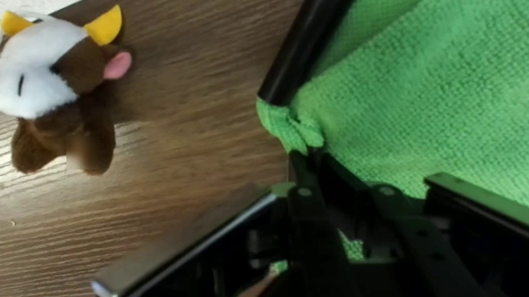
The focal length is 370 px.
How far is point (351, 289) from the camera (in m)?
0.07
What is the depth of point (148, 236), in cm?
20.7
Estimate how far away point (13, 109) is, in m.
0.14
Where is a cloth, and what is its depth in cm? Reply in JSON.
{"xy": [442, 91], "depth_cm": 14.3}
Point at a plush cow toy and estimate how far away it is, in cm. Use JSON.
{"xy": [58, 58], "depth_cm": 14.3}
